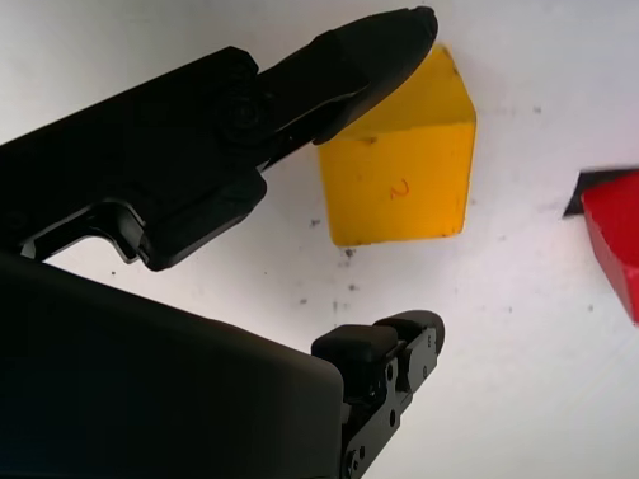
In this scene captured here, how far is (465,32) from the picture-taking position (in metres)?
0.172

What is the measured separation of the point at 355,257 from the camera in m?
0.257

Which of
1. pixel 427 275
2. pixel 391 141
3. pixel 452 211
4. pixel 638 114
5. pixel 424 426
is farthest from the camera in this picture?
pixel 424 426

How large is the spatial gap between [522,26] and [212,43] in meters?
0.105

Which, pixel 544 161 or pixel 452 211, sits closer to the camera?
pixel 452 211

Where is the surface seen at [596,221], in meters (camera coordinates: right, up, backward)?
(0.117, 0.008, -0.215)

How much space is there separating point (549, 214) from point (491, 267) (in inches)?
1.70

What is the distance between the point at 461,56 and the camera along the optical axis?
17.8 cm

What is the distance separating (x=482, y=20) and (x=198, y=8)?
9.4 cm

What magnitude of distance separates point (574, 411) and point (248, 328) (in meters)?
0.288

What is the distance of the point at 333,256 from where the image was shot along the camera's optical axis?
256 mm

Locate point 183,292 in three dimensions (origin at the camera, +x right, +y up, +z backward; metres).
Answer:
(-0.076, -0.030, -0.275)

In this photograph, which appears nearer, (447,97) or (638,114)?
(447,97)

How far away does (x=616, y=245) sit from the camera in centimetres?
20.4

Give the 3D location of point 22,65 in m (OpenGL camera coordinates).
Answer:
(-0.106, 0.062, -0.173)

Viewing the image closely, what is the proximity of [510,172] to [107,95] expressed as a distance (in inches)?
6.56

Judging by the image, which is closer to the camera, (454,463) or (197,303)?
(197,303)

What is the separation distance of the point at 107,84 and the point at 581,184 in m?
0.202

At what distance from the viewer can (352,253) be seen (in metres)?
0.255

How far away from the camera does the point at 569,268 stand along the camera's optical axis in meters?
0.270

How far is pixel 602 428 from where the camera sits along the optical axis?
442 mm

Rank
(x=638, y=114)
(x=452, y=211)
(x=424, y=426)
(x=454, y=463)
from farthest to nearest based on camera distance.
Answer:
1. (x=454, y=463)
2. (x=424, y=426)
3. (x=638, y=114)
4. (x=452, y=211)

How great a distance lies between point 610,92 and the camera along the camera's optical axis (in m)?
0.191
